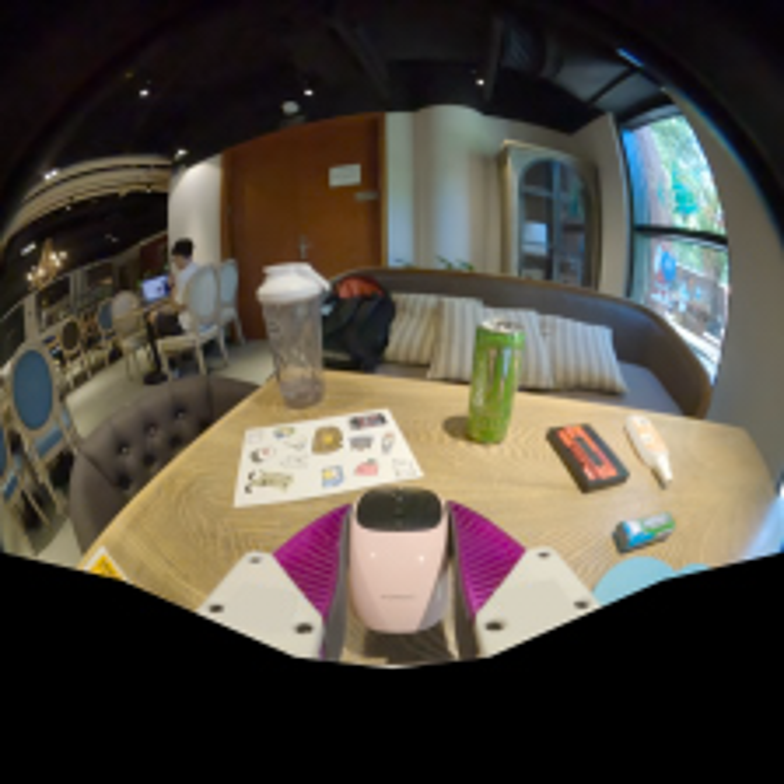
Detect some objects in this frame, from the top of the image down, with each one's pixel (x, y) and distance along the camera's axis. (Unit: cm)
white framed chair: [229, 271], 271.7 cm
laptop: [155, 288], 222.8 cm
white framed chair: [201, 295], 214.9 cm
clear plastic shaker bottle: [292, 295], 39.0 cm
black backpack: [358, 313], 131.7 cm
striped pillow: [460, 316], 117.6 cm
striped pillow: [414, 327], 127.0 cm
green beverage can: [498, 344], 32.4 cm
striped pillow: [579, 355], 99.6 cm
striped pillow: [533, 372], 99.8 cm
black red cassette tape: [582, 449], 33.4 cm
white sticker sheet: [330, 456], 36.8 cm

